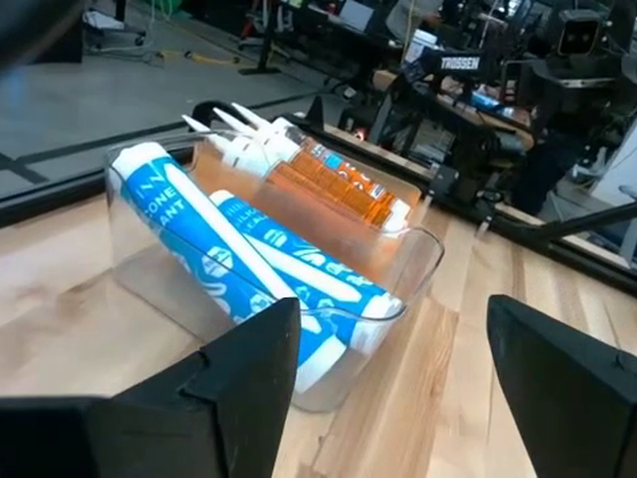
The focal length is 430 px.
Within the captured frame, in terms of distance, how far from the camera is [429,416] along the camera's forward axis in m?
0.347

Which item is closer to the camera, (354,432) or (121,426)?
(121,426)

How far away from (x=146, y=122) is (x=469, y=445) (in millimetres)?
2960

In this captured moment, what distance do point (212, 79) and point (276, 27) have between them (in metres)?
1.206

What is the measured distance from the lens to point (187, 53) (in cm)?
441.7

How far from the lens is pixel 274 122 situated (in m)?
0.599

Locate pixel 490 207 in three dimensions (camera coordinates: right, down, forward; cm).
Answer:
(30.6, -5.6, 73.8)

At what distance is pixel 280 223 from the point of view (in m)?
0.480

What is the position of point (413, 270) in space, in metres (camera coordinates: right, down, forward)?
(0.121, 0.039, 0.536)

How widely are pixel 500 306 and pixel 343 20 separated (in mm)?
4800

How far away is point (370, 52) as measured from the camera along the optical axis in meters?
4.439

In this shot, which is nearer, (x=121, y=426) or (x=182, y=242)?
(x=121, y=426)

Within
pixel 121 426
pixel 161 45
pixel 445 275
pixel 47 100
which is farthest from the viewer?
pixel 161 45

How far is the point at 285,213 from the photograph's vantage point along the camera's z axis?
1.566 feet

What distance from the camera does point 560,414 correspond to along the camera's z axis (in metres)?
0.071

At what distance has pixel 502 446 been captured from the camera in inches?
13.38

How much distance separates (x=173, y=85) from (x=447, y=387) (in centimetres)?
370.7
